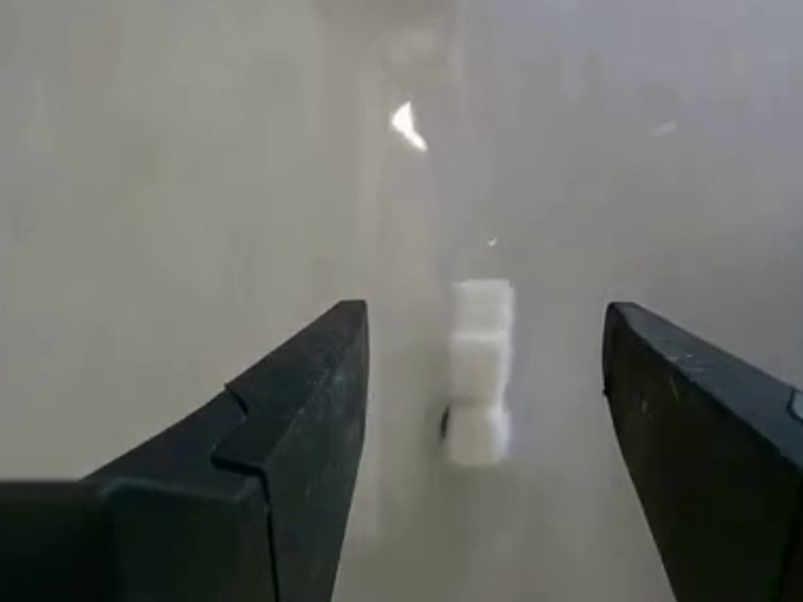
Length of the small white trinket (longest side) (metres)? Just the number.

0.040

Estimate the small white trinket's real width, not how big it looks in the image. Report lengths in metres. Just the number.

0.013

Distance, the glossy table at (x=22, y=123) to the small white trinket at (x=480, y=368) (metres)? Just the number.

0.152

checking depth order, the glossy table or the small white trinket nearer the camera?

small white trinket

